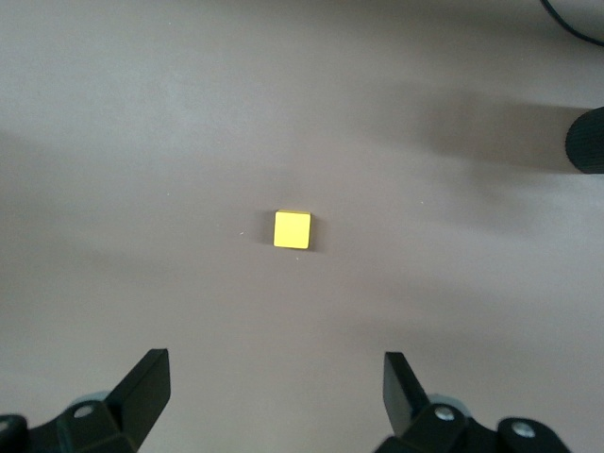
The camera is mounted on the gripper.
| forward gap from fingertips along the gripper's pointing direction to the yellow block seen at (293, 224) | 37.0 centimetres |
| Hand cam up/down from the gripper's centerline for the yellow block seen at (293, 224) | up |
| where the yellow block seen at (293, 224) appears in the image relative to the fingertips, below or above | above |
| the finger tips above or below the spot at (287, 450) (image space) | above |
